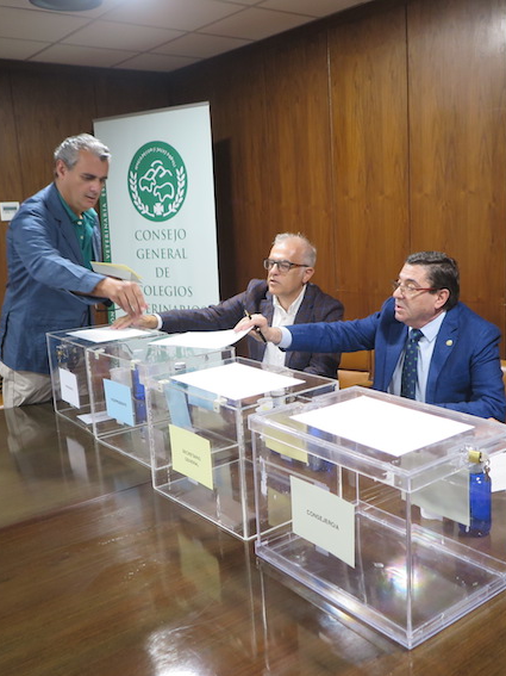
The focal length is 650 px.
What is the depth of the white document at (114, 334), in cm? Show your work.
Edge pixels: (65, 334), (153, 332)
Actual size ≈ 27.3 cm
Size in the image = sqrt((153 - 65)^2 + (334 - 332)^2) = 88 px
Distance = focal length * actual size / size in the image = 650 * 27.3 / 88 = 201.6 cm
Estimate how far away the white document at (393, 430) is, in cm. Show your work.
Edge pixels: (292, 416), (473, 428)
Actual size ≈ 30.5 cm
Size in the image = sqrt((473 - 292)^2 + (428 - 416)^2) = 181 px
Distance = focal length * actual size / size in the image = 650 * 30.5 / 181 = 109.5 cm
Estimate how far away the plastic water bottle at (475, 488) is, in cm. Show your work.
Edge pixels: (483, 452), (474, 536)
Actual size ≈ 14.6 cm
Size in the image = sqrt((483 - 474)^2 + (536 - 452)^2) = 84 px
Distance = focal length * actual size / size in the image = 650 * 14.6 / 84 = 113.0 cm
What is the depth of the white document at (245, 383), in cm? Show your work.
Edge pixels: (171, 378), (303, 382)
Actual size ≈ 29.0 cm
Size in the image = sqrt((303 - 171)^2 + (382 - 378)^2) = 132 px
Distance = focal length * actual size / size in the image = 650 * 29.0 / 132 = 142.8 cm
